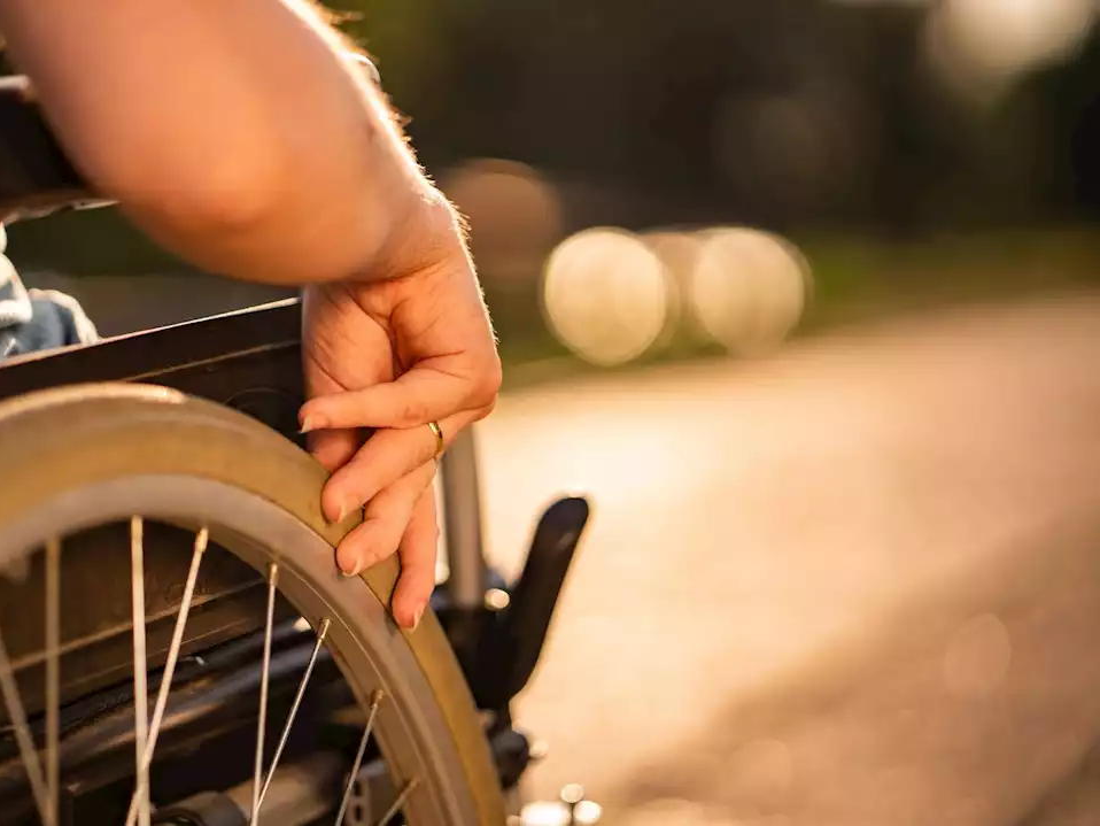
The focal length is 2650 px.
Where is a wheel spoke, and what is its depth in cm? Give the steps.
Position in the image: (295, 705)
Opposite edges: (260, 804), (327, 617)
Size in the image = sqrt((327 - 260)^2 + (804 - 617)^2) = 199 px
Actual size: about 9.5 cm
Distance from the camera = focal length * actual size / size in the image = 2650 * 9.5 / 199 = 126.5 cm
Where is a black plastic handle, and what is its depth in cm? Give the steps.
Position in the image: (531, 606)
Opposite edges: (486, 708), (576, 498)
Size in the image = sqrt((576 - 486)^2 + (708 - 498)^2) = 228 px
Actual size: about 12.7 cm
Distance from the camera = focal length * actual size / size in the image = 2650 * 12.7 / 228 = 147.6 cm
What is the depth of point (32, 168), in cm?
110.0
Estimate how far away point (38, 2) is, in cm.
103.6
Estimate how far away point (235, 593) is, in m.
1.30
